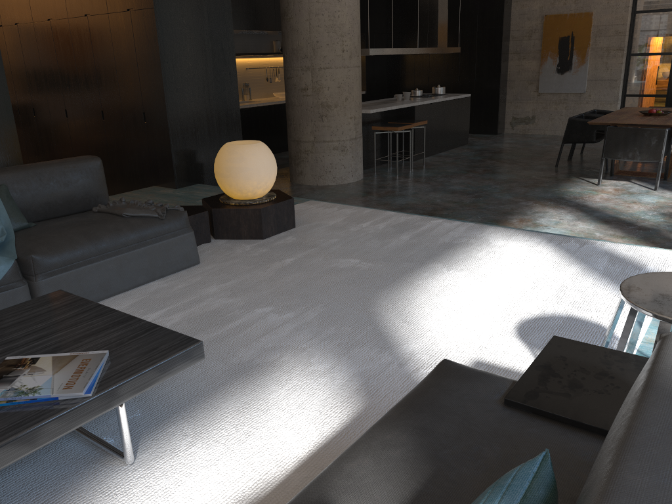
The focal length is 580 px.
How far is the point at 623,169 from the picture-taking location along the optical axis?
8.46m

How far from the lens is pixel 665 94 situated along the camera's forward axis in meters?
11.0

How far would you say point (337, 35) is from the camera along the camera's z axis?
7.53 metres

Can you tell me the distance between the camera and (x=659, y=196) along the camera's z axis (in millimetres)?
6861

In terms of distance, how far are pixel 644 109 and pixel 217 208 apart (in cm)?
770

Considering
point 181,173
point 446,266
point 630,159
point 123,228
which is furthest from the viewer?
point 630,159

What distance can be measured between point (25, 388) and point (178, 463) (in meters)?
0.51

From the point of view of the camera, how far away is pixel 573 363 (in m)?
1.62

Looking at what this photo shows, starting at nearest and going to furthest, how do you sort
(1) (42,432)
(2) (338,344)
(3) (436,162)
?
(1) (42,432)
(2) (338,344)
(3) (436,162)

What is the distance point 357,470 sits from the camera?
1239mm

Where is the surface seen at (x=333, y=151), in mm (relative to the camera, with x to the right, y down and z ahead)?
(-31, -1378, 7960)

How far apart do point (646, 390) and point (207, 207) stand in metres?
3.64

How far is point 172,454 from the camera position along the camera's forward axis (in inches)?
74.7

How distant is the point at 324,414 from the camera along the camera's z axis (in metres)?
2.09

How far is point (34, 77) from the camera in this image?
6963 mm

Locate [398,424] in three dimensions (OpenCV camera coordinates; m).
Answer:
(0.15, 0.41, 1.40)

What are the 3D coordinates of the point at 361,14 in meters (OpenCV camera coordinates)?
(0.54, -5.07, 12.43)

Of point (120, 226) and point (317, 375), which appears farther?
point (120, 226)

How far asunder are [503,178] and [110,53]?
525cm

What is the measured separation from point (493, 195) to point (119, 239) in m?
5.13

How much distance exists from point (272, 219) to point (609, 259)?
2.23 meters

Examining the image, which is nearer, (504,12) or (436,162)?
(436,162)

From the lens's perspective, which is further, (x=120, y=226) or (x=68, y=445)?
(x=120, y=226)
